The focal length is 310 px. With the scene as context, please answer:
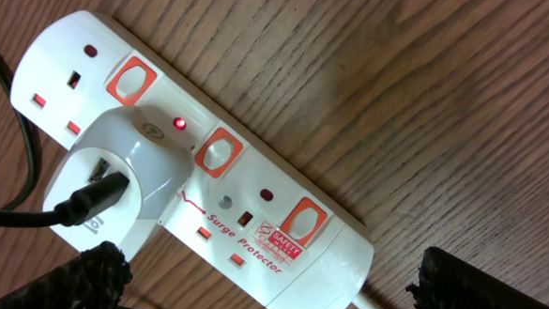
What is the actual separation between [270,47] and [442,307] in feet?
0.425

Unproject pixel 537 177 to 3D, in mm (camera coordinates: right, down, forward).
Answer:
(134, 12, 154)

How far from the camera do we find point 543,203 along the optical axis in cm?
15.6

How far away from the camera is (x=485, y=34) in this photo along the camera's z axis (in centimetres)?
14.0

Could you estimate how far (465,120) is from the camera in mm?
151

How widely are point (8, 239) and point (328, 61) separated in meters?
0.250

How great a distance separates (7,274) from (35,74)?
0.552 feet

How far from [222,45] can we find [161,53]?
3.4 centimetres

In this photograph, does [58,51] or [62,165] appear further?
[58,51]

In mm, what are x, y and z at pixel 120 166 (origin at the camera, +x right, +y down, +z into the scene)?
(-59, 5, 117)

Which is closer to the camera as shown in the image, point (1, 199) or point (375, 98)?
point (375, 98)

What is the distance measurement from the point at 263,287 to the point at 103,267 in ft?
0.326

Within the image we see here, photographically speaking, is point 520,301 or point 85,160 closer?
point 520,301

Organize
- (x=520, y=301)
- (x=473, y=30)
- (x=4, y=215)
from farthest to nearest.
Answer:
(x=473, y=30) → (x=4, y=215) → (x=520, y=301)

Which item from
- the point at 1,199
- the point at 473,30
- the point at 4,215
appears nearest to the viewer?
the point at 4,215

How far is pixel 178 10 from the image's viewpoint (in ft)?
0.513

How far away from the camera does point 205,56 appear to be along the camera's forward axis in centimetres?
16.0

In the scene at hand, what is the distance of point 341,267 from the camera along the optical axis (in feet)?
0.509

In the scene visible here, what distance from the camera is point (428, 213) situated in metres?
0.166

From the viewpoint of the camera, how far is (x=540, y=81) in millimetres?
142

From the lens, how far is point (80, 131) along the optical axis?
6.03 inches

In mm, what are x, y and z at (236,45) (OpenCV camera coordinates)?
(-20, -57, 157)

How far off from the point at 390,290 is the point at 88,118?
19.3 centimetres
